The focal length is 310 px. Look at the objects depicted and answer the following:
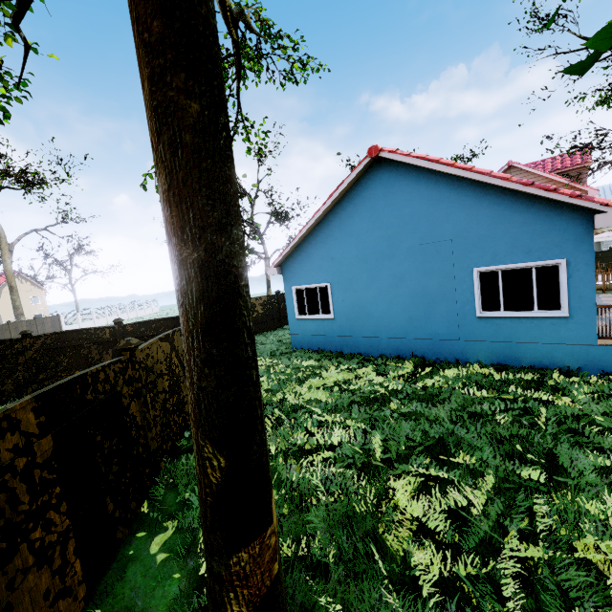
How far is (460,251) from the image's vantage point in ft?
28.9

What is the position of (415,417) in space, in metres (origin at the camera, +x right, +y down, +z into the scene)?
(2.47, 2.51, 6.91)

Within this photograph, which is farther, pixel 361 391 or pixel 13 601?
pixel 361 391

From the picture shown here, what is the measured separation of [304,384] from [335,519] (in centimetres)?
501

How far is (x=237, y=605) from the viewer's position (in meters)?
2.03

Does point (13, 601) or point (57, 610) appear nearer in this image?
point (13, 601)

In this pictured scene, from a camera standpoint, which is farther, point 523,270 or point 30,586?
point 523,270

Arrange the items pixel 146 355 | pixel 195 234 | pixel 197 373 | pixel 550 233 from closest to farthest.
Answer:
pixel 195 234 → pixel 197 373 → pixel 146 355 → pixel 550 233

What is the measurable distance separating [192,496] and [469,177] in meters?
9.48

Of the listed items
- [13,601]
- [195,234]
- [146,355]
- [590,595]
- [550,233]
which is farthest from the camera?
[550,233]

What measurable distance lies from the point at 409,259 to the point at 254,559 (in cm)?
915

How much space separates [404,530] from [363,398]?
166 inches

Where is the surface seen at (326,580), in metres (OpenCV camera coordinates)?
(0.23, 3.11, 3.46)

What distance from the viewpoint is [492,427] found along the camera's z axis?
5.60 m

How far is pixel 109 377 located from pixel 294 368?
733cm

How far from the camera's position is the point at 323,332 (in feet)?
41.0

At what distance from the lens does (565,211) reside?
7.24m

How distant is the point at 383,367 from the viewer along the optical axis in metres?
9.67

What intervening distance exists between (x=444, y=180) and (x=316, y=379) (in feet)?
22.5

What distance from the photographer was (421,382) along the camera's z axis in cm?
880

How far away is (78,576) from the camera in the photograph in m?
3.27

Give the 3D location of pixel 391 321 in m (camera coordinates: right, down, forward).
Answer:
(2.94, 0.54, 10.51)

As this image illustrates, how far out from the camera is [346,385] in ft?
29.7
